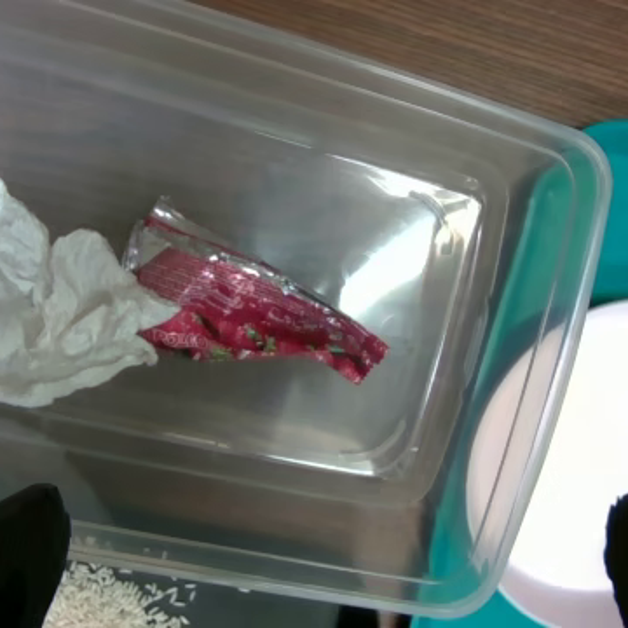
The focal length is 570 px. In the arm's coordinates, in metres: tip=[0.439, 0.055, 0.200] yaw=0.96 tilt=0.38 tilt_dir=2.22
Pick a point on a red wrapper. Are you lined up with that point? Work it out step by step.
Red wrapper: at (252, 316)
Spot straight below the gripper: (291, 353)
Error right in the image ≈ -0.018 m
Error up in the image ≈ 0.018 m
Image right, in the arm's axes = (cos(yaw), sin(yaw)) = (cos(0.96), sin(0.96)) = (0.574, 0.819)
Image up, in the arm's axes = (-sin(yaw), cos(yaw)) = (-0.819, 0.574)
Move = error right · image right + error up · image up = -0.018 · (0.574, 0.819) + 0.018 · (-0.819, 0.574) = (-0.025, -0.004) m
Target = tip + move = (0.439, 0.055) + (-0.025, -0.004) = (0.414, 0.051) m
Distance to move = √((-0.025)² + (-0.004)²) = 0.025 m
Lined up (within 0.02 m)? 0.025 ≥ 0.02, so no
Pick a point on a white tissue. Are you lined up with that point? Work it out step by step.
White tissue: at (65, 307)
Spot straight below the gripper: (291, 353)
Error right in the image ≈ -0.096 m
Error up in the image ≈ 0.022 m
Image right, in the arm's axes = (cos(yaw), sin(yaw)) = (cos(0.96), sin(0.96)) = (0.574, 0.819)
Image up, in the arm's axes = (-sin(yaw), cos(yaw)) = (-0.819, 0.574)
Move = error right · image right + error up · image up = -0.096 · (0.574, 0.819) + 0.022 · (-0.819, 0.574) = (-0.073, -0.066) m
Target = tip + move = (0.439, 0.055) + (-0.073, -0.066) = (0.366, -0.011) m
Distance to move = √((-0.073)² + (-0.066)²) = 0.098 m
Lined up (within 0.02 m)? 0.098 ≥ 0.02, so no
